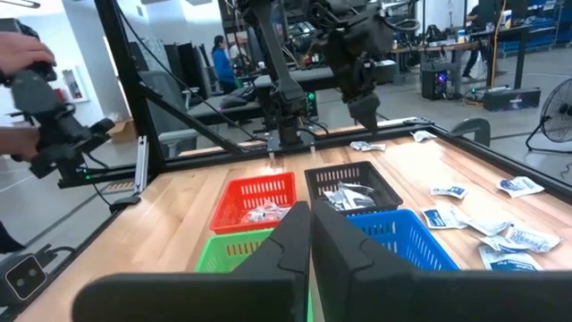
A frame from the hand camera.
Q: Would it be wrong to say the gripper is to the right of the white packet at 499,262 in the wrist camera image?
A: yes
Q: As the camera sees it, are both 'the gripper isn't left of the white packet at 499,262' and 'the white packet at 499,262 isn't right of the gripper' true?
A: no
Q: Would shoving the blue tray at 396,228 rightward bring it closer to the middle of the picture?
A: no
